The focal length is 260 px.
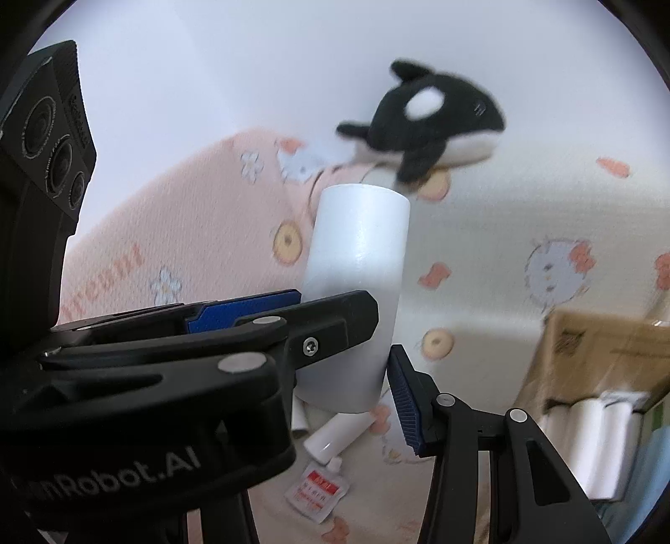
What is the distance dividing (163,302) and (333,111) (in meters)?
0.410

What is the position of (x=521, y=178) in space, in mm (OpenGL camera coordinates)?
(209, 118, -218)

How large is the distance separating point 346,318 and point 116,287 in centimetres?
33.8

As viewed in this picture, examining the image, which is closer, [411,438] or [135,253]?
[411,438]

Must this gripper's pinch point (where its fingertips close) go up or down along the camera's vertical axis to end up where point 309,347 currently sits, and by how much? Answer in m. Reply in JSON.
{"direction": "up", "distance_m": 0.019}

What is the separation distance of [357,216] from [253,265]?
342mm

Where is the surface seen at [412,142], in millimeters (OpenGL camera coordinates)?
(85, 159, -251)

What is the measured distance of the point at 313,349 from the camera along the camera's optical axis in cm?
6.9

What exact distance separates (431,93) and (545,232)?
20.9cm

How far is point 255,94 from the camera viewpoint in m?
0.404

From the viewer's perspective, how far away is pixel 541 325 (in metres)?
0.304

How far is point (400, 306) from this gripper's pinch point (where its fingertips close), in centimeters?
33.9

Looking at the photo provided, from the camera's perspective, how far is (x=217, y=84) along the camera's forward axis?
0.408 metres

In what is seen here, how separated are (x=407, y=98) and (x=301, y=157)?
9.60 inches

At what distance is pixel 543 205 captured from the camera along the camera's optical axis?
211 millimetres

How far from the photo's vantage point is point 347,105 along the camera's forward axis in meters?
0.357

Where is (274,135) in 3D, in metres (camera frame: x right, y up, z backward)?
(-0.123, 0.287, -0.433)

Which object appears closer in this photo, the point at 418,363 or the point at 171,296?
the point at 171,296

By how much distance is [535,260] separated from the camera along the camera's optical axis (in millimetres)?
258

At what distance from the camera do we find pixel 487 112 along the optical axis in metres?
0.197

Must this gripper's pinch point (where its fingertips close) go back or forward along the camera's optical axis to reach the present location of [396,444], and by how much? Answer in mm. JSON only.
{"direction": "forward", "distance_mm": 158}

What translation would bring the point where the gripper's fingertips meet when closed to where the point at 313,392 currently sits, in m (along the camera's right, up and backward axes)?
(-0.012, -0.011, 0.025)

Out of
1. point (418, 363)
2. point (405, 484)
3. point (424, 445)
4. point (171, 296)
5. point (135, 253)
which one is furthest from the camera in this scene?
point (418, 363)

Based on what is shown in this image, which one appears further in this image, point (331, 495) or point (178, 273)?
point (178, 273)

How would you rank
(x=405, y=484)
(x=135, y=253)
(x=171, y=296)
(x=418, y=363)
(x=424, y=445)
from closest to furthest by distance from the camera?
(x=424, y=445) → (x=405, y=484) → (x=135, y=253) → (x=171, y=296) → (x=418, y=363)

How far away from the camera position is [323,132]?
1.363 feet

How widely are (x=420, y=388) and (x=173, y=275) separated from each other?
353 mm
